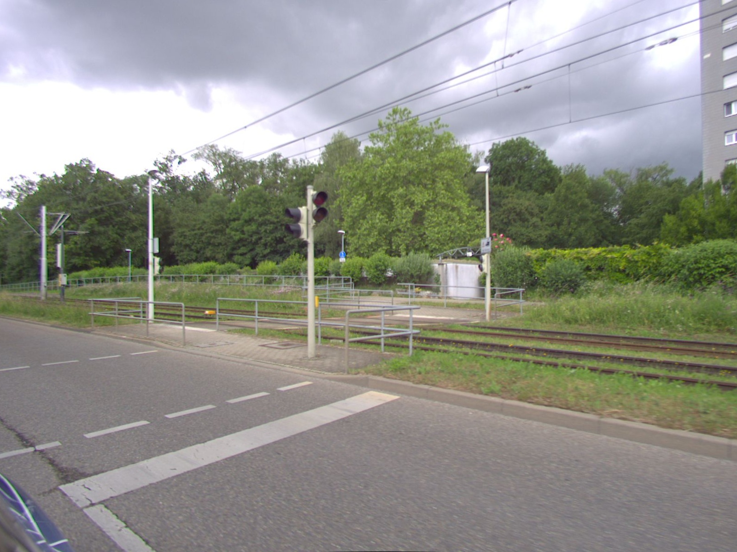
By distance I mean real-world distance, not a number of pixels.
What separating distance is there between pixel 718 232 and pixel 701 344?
29.1 metres

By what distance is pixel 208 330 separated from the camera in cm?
1456

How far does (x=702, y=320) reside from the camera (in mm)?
12070

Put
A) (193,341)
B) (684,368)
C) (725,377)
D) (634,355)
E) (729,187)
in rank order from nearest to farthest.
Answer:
1. (725,377)
2. (684,368)
3. (634,355)
4. (193,341)
5. (729,187)

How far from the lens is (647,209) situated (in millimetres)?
72843

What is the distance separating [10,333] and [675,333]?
823 inches

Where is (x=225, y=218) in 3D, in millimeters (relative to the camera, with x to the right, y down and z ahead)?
(-21922, -8589, 71764)

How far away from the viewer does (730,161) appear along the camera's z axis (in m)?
43.8

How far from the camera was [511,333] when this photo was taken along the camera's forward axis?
535 inches

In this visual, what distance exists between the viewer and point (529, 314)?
686 inches

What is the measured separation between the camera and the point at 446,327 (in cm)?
1482

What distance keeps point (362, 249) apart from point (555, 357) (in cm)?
3936

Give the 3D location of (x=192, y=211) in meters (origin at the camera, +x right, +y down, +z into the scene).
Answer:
(-30.52, -10.90, 80.90)

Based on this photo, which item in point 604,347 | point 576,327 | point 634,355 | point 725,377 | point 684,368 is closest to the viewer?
point 725,377

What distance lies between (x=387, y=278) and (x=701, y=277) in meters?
16.0

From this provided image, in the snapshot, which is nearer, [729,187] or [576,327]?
[576,327]

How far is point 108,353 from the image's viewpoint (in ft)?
34.4

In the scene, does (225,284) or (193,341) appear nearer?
(193,341)

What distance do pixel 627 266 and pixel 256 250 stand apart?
58.7 m

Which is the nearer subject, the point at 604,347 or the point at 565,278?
the point at 604,347

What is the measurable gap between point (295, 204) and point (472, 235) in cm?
3578

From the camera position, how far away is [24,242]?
217ft

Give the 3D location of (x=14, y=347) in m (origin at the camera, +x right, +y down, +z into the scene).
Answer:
(-8.96, 1.77, 12.01)
